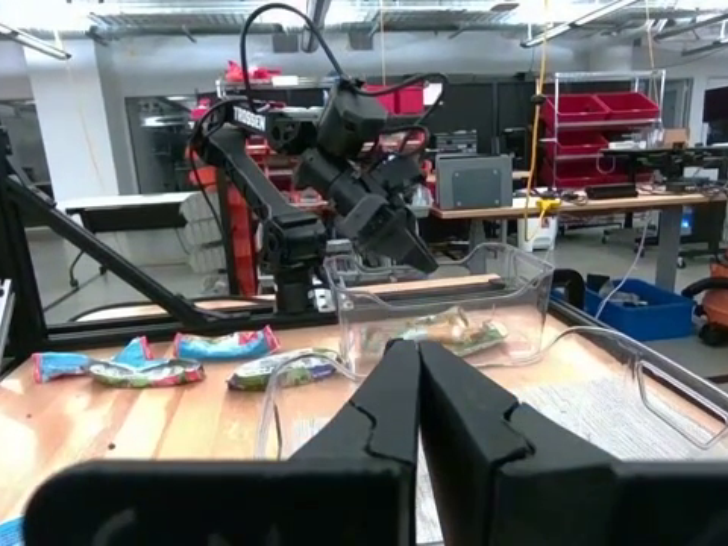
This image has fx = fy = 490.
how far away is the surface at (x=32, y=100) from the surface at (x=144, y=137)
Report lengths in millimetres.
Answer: 1008 millimetres
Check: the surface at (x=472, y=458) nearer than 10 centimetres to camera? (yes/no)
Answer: yes
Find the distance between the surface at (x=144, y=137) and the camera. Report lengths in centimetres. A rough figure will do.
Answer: It's roughly 470 centimetres from the lens.
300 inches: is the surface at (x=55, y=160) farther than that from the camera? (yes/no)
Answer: no
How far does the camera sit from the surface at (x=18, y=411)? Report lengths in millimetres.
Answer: It's roughly 499 millimetres from the lens.
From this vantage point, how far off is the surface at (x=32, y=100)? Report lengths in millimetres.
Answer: It's about 4506 millimetres away.
